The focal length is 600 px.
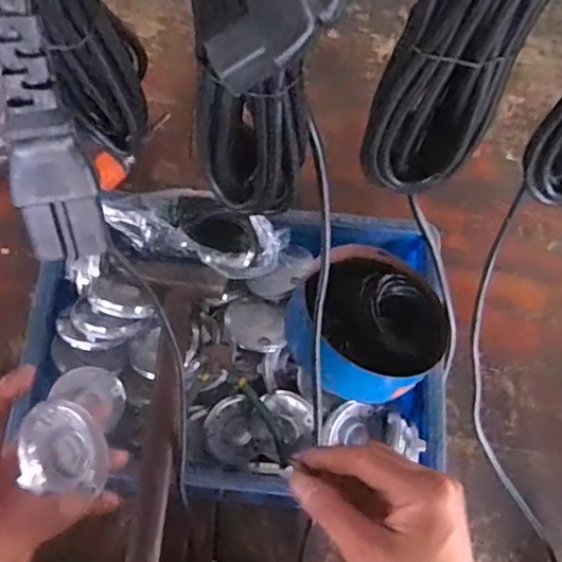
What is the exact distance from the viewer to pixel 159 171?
0.822 m

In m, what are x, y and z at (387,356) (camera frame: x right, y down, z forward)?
(0.097, 0.074, 0.567)

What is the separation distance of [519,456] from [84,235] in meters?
0.695

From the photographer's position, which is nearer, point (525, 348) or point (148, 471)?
point (148, 471)

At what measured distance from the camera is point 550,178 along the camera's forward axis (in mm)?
436

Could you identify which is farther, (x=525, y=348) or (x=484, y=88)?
(x=525, y=348)

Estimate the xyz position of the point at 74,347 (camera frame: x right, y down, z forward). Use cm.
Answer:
(-21.2, 6.9, 58.7)

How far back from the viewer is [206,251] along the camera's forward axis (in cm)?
59.8

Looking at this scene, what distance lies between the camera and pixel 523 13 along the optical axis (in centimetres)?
33.0

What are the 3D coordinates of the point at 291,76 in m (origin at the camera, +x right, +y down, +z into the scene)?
(0.003, -0.106, 0.336)

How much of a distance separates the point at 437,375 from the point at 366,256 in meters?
0.136

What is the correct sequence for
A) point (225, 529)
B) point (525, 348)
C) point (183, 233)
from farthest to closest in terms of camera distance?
point (525, 348) → point (225, 529) → point (183, 233)

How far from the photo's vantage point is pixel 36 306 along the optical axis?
564mm

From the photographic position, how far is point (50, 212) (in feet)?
0.561

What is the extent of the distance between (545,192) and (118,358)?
408mm

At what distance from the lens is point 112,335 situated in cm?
57.1

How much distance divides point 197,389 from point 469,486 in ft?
1.151

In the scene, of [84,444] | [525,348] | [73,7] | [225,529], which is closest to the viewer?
[73,7]

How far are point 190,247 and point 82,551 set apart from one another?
34.3 centimetres

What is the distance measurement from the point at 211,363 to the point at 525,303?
45.8 centimetres

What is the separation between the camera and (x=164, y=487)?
48.9 centimetres

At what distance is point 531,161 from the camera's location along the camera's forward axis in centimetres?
43.6

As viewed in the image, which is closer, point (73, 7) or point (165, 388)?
point (73, 7)
